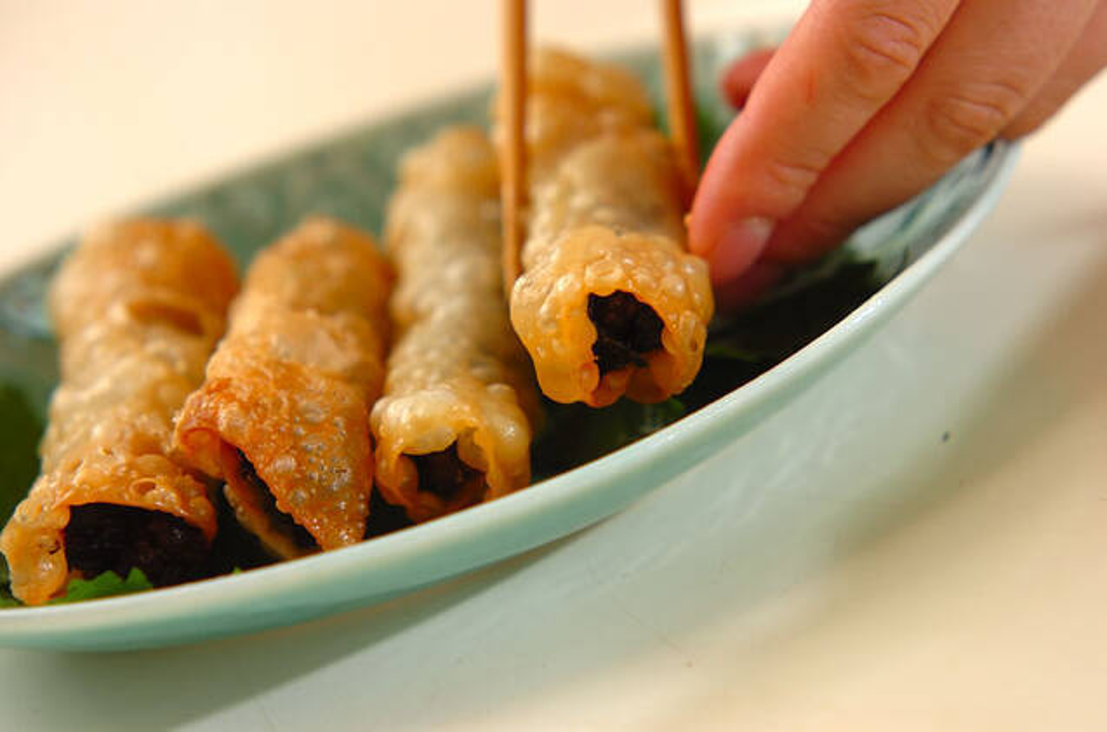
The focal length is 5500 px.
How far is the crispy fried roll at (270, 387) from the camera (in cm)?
78.5
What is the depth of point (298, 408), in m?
0.775
